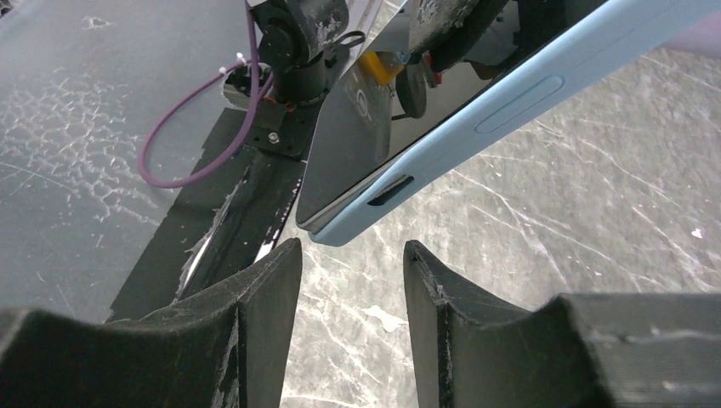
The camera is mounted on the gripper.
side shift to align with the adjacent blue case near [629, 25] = 45 millimetres right
